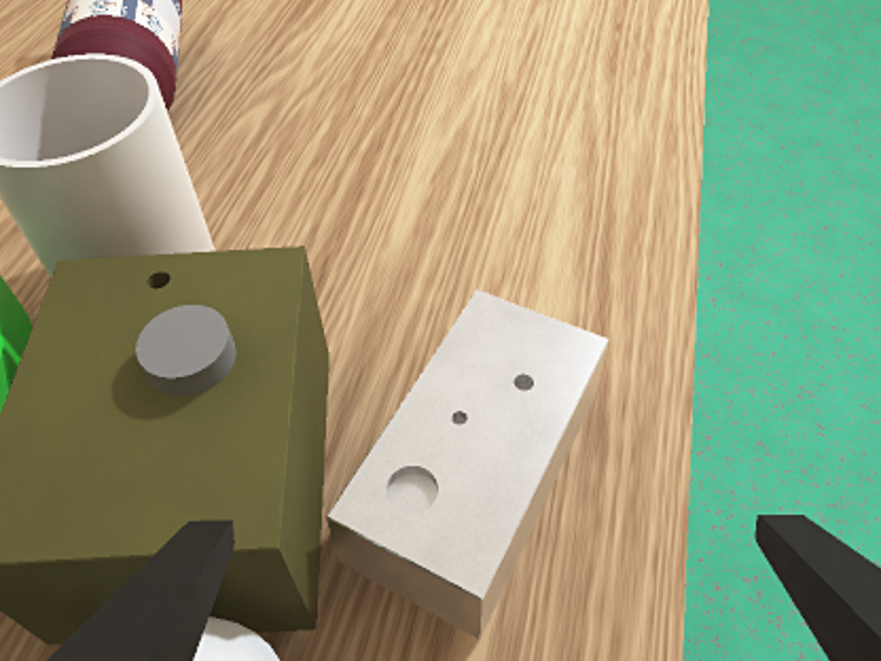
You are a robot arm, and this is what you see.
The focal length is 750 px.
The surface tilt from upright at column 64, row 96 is 0 degrees.
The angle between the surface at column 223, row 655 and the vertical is 51 degrees.
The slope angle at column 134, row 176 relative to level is 90 degrees.
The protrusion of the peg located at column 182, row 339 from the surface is 1 cm.
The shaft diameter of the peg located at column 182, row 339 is 3 cm.
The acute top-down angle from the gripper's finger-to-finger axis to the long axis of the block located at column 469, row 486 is 61 degrees.
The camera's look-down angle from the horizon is 52 degrees.
